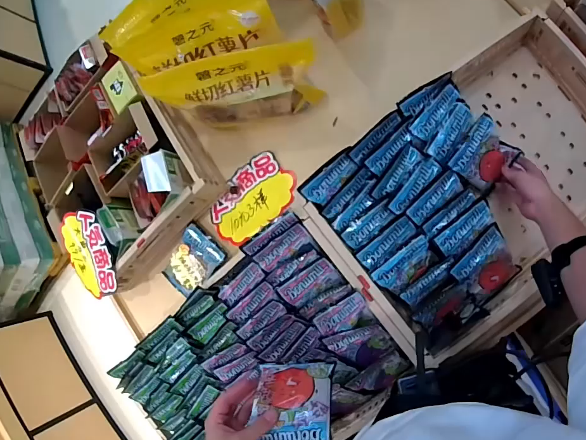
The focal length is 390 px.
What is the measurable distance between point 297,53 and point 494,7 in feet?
1.526

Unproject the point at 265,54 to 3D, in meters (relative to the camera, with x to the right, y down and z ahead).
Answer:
(-0.054, -0.275, 0.610)

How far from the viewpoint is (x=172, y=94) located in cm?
66.9

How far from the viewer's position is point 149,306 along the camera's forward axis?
35.20 inches

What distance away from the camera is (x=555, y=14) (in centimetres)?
54.7

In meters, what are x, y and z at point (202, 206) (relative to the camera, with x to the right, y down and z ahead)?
(-0.194, -0.030, 0.821)

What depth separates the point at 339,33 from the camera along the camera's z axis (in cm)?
74.0

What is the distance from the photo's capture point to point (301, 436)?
1.392 ft

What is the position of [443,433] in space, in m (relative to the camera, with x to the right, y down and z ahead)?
(0.147, 0.217, 0.330)

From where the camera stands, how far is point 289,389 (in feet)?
1.542

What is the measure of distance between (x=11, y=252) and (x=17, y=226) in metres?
0.160

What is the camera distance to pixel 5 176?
1497 mm

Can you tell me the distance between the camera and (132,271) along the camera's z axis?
0.872m

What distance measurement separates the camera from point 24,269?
4.764 feet

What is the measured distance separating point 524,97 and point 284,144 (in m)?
0.505
